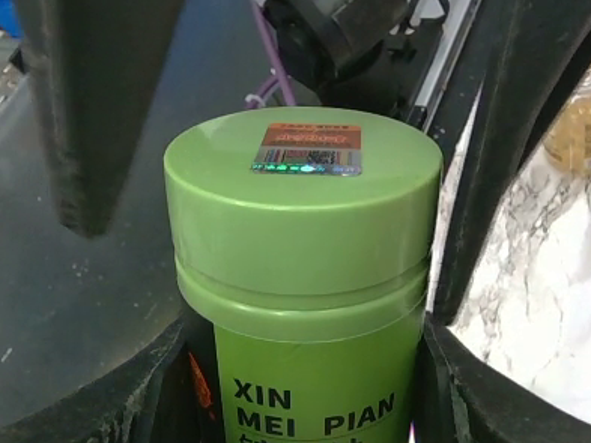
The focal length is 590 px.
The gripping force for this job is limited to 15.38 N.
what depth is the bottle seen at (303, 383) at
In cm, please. 10.1
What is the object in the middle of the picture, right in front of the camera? It is a bottle-like container with a wide cap and printed lettering on its side.
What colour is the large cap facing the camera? Light green
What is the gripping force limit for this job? 15.38 N
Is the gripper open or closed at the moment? The gripper is open, with its fingers spread apart.
